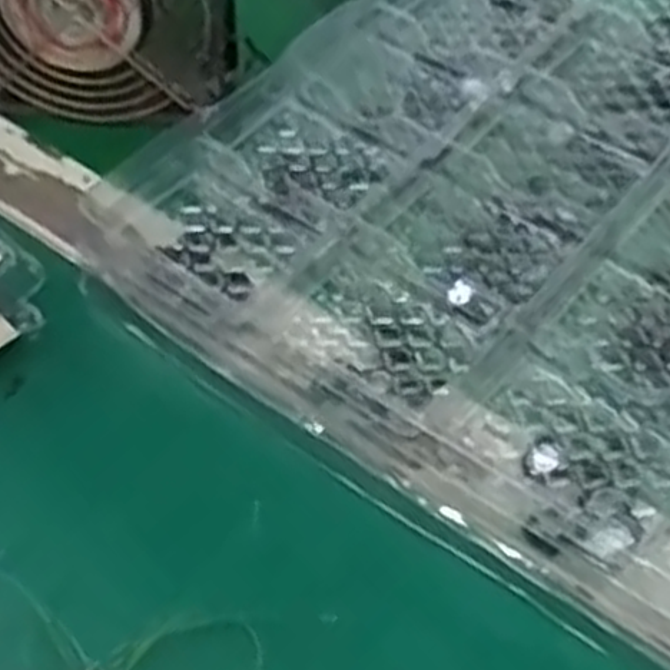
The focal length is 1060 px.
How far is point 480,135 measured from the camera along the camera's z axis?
17.48 inches

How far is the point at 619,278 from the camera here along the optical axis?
1.297 feet

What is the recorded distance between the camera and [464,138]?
44.1cm

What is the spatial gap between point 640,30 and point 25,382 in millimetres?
315

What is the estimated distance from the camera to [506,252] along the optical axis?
0.404 meters

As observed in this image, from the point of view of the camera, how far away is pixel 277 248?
38.8 centimetres

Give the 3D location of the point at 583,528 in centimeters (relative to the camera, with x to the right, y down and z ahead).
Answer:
(7.2, 5.8, 32.6)

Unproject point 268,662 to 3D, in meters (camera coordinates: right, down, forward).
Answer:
(-0.020, 0.095, 0.306)

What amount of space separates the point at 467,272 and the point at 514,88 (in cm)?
11.1

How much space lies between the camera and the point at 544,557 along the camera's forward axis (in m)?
0.330

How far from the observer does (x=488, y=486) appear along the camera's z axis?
34.1cm

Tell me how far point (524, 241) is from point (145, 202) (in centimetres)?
14.3

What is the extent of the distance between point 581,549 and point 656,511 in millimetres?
25

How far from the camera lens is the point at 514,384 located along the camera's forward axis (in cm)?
35.5

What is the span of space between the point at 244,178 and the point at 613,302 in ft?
0.467

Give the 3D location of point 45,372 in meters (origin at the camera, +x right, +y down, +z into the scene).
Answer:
(-0.105, 0.014, 0.374)

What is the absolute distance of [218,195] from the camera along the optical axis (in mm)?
403

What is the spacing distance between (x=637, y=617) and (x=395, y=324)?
0.119 meters
